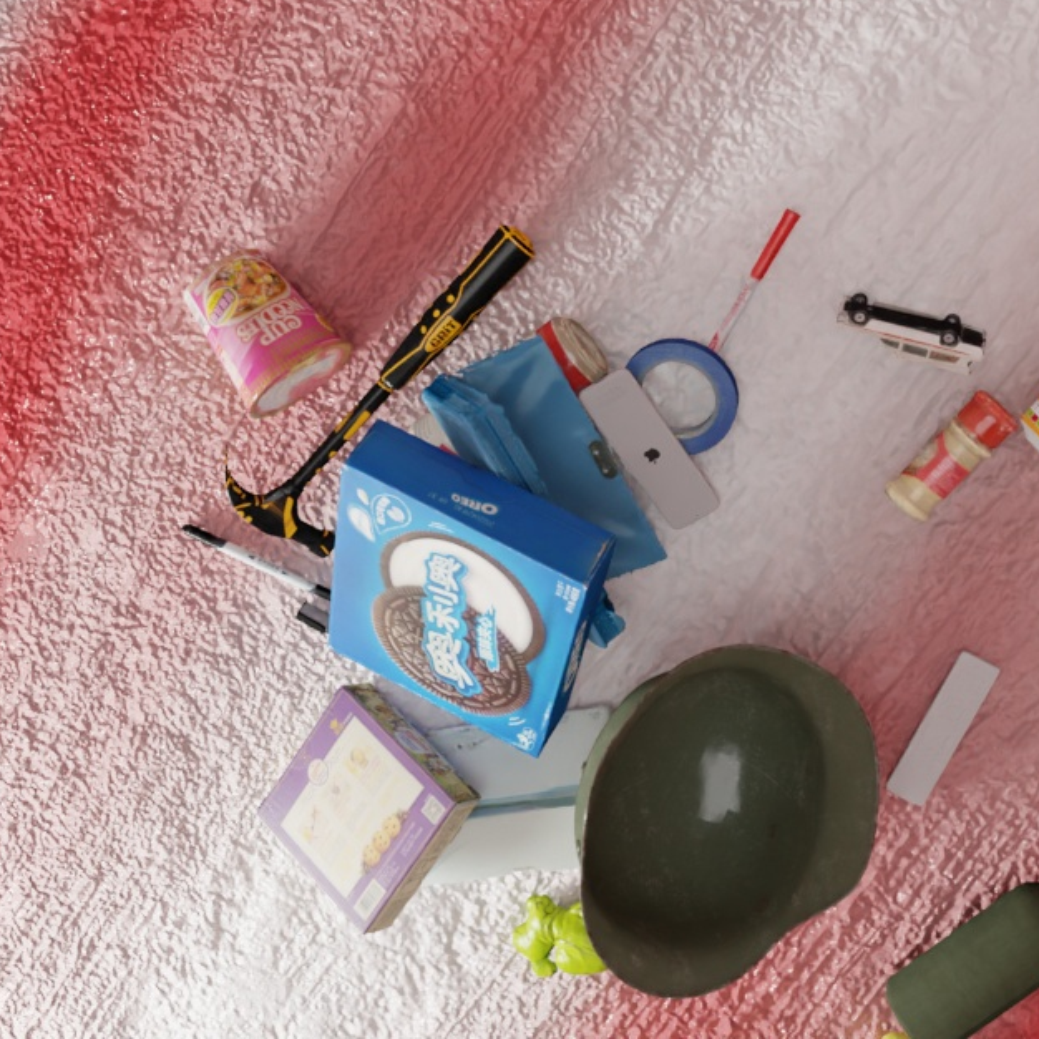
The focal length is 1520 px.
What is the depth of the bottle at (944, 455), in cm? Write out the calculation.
Opposite edges: (898, 508), (1001, 405)
Actual size ≈ 11.1 cm
Size in pixels = sqrt((1001 - 898)^2 + (508 - 405)^2) = 146 px
Distance from the camera = focal length * actual size / size in pixels = 1520 * 11.1 / 146 = 115.6 cm
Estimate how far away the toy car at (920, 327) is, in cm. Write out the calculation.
Opposite edges: (841, 306), (983, 353)
Actual size ≈ 11.3 cm
Size in pixels = sqrt((983 - 841)^2 + (353 - 306)^2) = 150 px
Distance from the camera = focal length * actual size / size in pixels = 1520 * 11.3 / 150 = 114.5 cm
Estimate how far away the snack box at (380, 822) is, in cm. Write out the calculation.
Opposite edges: (301, 746), (428, 874)
Actual size ≈ 14.7 cm
Size in pixels = sqrt((428 - 301)^2 + (874 - 746)^2) = 180 px
Distance from the camera = focal length * actual size / size in pixels = 1520 * 14.7 / 180 = 124.1 cm
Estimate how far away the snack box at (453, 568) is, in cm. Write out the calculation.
Opposite edges: (337, 516), (585, 643)
Actual size ≈ 20.8 cm
Size in pixels = sqrt((585 - 337)^2 + (643 - 516)^2) = 279 px
Distance from the camera = focal length * actual size / size in pixels = 1520 * 20.8 / 279 = 113.3 cm
